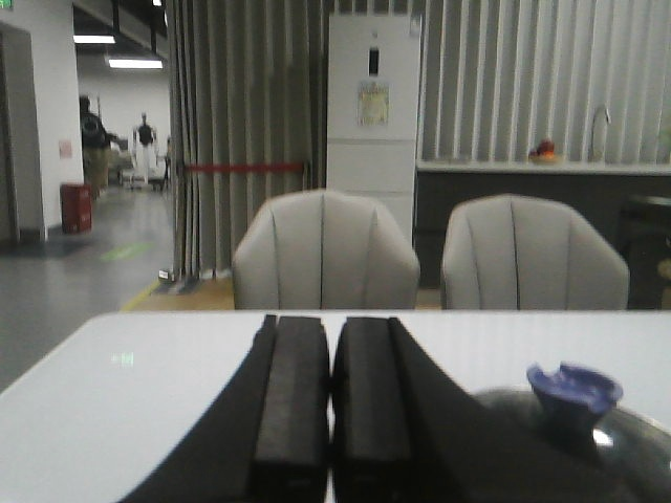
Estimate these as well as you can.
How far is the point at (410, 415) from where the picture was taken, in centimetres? 8.3 centimetres
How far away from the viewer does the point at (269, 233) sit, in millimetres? 1346 millimetres
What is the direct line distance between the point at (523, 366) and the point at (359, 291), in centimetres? 69.9 centimetres
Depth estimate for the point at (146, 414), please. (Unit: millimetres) 557 millimetres
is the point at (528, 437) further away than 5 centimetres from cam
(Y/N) Y
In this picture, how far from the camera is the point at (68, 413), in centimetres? 54.8 centimetres
